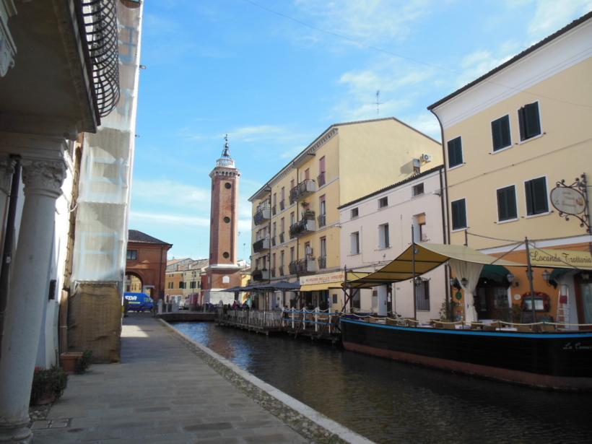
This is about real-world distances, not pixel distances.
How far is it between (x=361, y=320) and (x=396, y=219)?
267 inches

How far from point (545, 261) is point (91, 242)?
12.1 m

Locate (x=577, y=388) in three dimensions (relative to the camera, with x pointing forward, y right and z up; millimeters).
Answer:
(9859, 6022, -3571)

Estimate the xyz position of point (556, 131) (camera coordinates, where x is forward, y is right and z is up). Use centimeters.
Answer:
(1475, 834, 291)

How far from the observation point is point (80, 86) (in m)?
4.59

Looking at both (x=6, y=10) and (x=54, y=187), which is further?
(x=54, y=187)

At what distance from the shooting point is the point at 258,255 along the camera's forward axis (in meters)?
44.1

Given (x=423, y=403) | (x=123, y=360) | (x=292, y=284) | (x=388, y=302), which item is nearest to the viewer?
(x=423, y=403)

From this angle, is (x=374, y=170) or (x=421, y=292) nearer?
(x=421, y=292)

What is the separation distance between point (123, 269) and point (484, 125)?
15.3m

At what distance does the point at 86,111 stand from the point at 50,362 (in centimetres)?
658

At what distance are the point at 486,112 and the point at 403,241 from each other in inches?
282

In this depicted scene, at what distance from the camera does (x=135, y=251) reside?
53156 millimetres

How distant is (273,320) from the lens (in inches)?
1043

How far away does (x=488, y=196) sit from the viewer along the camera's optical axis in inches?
679

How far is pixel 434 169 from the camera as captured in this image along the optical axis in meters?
20.2

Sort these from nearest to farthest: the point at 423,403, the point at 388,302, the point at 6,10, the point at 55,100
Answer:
the point at 6,10
the point at 55,100
the point at 423,403
the point at 388,302

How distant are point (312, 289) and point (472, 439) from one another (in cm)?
1565

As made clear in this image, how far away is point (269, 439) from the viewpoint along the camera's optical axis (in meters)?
5.36

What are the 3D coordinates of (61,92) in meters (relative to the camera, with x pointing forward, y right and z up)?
(4.70, -2.39, 1.33)

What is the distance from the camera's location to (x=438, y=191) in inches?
782

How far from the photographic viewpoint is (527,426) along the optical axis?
7.38 meters

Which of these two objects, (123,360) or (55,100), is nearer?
(55,100)
